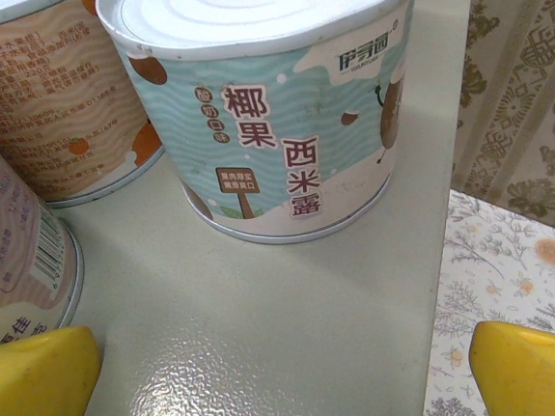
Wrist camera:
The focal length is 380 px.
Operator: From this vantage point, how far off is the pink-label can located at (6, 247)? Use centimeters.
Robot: About 8 cm.
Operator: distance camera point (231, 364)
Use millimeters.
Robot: The camera is 92 mm from point (231, 364).
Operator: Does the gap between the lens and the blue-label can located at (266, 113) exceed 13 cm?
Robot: No
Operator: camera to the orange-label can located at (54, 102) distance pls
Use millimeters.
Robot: 103 mm or so.
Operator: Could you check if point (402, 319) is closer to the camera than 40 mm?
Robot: No
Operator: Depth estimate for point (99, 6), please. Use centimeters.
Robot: Approximately 8 cm.
